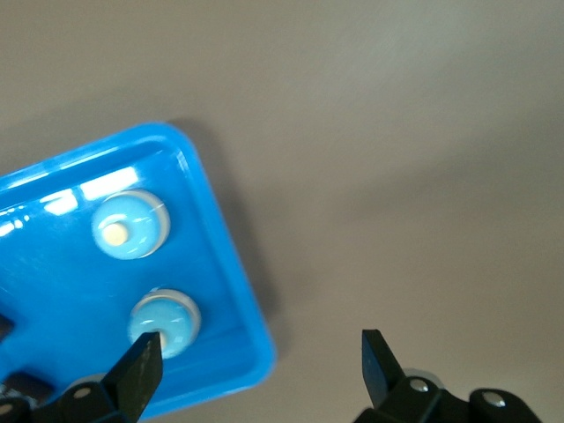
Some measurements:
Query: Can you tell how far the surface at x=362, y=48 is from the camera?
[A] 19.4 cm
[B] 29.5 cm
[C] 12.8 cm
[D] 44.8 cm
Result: [B] 29.5 cm
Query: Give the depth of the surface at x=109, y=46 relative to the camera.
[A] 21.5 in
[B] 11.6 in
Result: [B] 11.6 in
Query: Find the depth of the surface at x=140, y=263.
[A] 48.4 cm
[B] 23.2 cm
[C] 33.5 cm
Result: [C] 33.5 cm
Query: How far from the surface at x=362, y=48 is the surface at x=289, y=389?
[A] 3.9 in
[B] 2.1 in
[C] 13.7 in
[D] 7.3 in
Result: [C] 13.7 in
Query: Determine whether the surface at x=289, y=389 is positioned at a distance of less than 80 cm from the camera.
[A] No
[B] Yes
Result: [B] Yes
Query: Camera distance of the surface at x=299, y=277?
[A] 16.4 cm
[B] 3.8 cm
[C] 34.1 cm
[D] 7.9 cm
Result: [C] 34.1 cm
